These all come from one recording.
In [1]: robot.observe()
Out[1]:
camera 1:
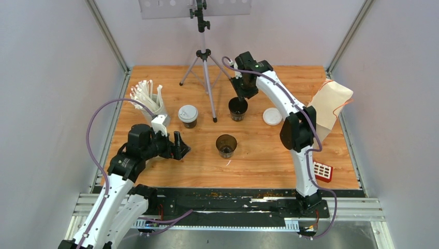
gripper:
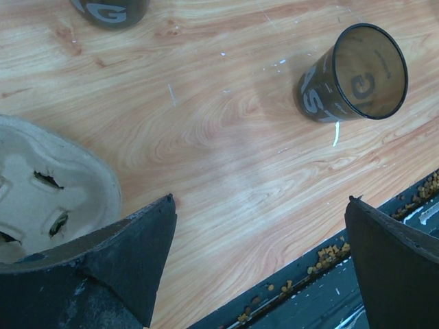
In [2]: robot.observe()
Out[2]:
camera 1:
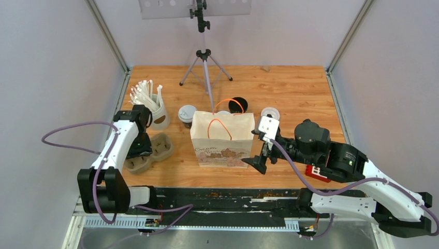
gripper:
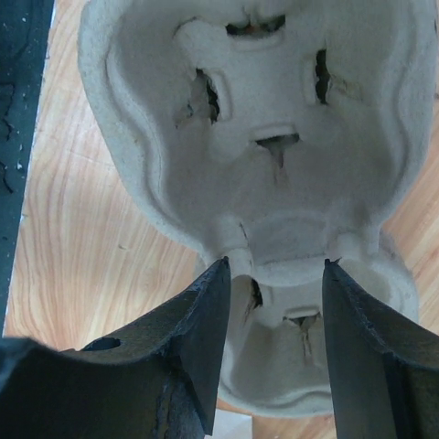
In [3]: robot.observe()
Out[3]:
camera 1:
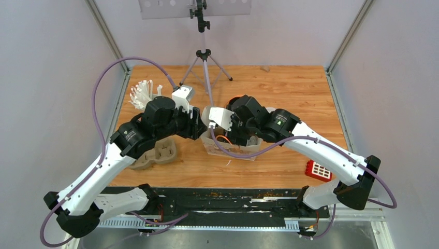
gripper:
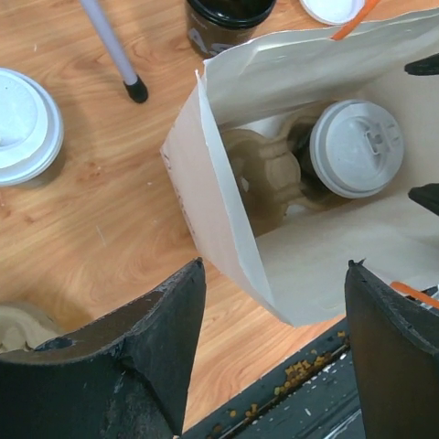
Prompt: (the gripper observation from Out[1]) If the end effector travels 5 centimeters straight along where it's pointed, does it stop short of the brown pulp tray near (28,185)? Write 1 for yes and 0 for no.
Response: 0

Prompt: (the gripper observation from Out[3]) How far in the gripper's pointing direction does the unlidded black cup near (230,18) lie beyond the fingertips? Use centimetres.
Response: 27.3 centimeters

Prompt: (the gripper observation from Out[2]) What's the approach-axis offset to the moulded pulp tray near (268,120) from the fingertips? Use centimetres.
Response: 5.8 centimeters

